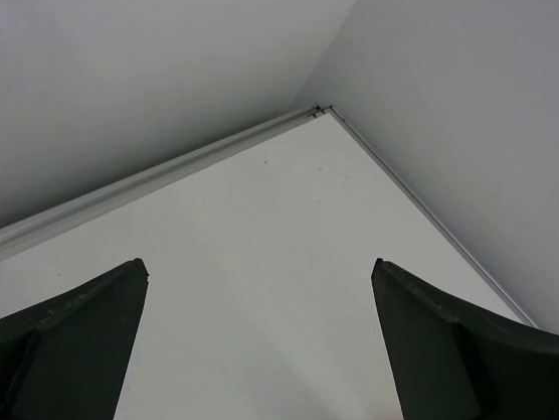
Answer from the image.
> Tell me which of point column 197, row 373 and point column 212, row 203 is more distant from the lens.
point column 212, row 203
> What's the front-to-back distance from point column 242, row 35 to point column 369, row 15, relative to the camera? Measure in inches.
5.8 inches
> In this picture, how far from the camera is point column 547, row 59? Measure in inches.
22.3 inches
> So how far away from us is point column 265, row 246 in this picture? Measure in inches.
20.5 inches
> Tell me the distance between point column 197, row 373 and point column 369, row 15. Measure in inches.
25.3 inches
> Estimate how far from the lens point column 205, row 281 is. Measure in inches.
17.9 inches
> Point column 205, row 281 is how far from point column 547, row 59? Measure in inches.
22.3 inches
